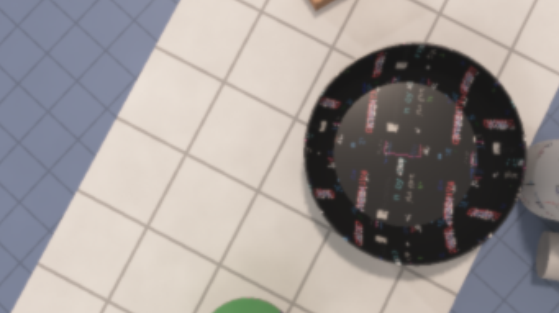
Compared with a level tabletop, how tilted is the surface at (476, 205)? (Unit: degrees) 59
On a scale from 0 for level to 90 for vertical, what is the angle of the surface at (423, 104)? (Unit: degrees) 0
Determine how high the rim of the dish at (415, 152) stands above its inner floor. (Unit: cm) 5.7
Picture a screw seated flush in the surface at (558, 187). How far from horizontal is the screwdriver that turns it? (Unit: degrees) 0
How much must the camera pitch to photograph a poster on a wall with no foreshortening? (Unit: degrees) 87
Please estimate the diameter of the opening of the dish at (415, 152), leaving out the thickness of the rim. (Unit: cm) 13.5
